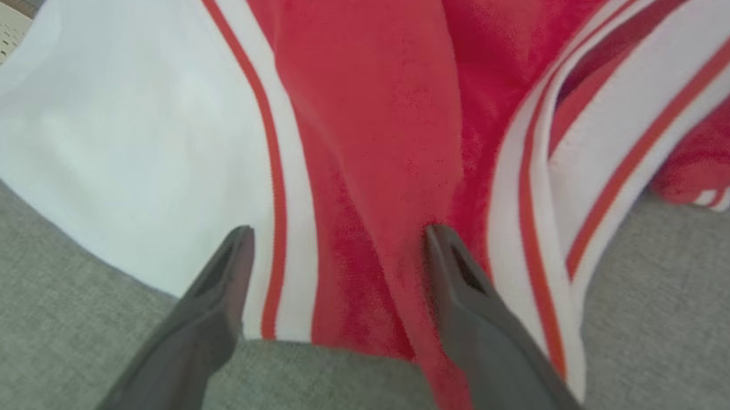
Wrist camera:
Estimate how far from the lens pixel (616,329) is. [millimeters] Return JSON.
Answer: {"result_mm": 114}
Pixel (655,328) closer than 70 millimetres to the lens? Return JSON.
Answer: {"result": false}
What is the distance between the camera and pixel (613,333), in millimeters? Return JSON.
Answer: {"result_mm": 113}
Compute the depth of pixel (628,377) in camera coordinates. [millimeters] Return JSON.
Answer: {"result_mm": 110}
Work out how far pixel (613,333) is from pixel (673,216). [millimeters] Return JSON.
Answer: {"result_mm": 41}
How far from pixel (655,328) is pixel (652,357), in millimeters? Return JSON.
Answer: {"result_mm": 7}
